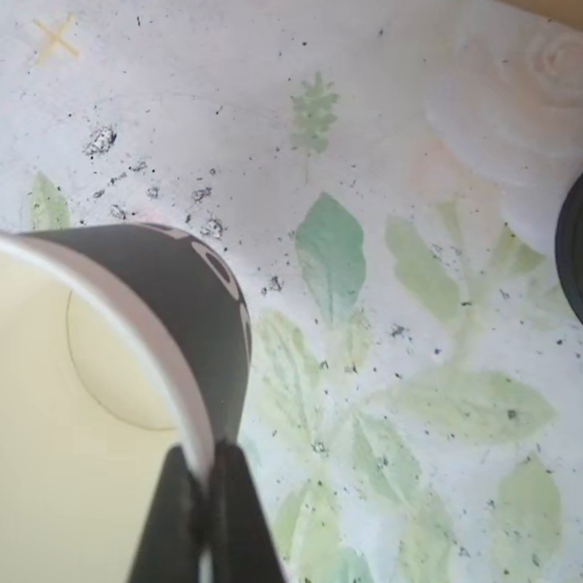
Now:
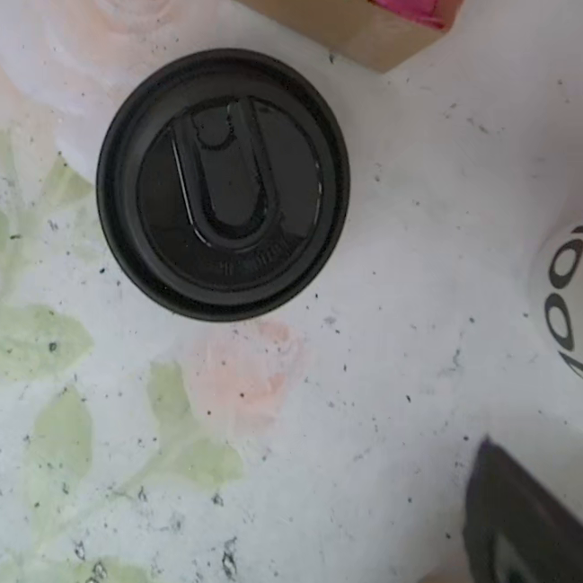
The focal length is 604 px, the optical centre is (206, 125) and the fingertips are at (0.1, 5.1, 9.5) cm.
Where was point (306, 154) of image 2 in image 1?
out of view
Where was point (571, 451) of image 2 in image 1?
out of view
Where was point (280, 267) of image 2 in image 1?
out of view
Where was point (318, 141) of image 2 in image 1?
out of view
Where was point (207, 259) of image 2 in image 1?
out of view
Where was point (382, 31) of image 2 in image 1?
out of view
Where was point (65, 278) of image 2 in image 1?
[520, 347]
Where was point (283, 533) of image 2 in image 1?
out of view
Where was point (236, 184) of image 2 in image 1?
out of view
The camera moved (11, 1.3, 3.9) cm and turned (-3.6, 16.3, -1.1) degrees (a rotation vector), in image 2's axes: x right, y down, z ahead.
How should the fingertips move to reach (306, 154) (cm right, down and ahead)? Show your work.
In image 1: out of view, so can't triangulate
Estimated depth ≈ 21.4 cm
Right of the camera = (x − centre x) × depth / focal length = (306 − 206) × 21.4 / 604 = 3.5 cm
Down from the camera = (y − centre y) × depth / focal length = (154 − 125) × 21.4 / 604 = 1.0 cm
Offset = (right, down, depth) − fingertips = (3.5, 1.0, 21.4) − (0.1, 5.1, 9.5) = (3.4, -4.1, 11.9) cm
If I closed now, would that point be between the fingertips? no
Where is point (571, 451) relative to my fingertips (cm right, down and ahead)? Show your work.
In image 1: out of view, so can't triangulate
Estimated depth ≈ 24.9 cm
Right of the camera ≈ 15.1 cm
Down from the camera ≈ 12.5 cm
Offset = (right, down, depth) − fingertips = (15.1, 12.5, 24.9) − (0.1, 5.1, 9.5) = (15.0, 7.4, 15.4) cm
If I closed now, would that point be between the fingertips? no
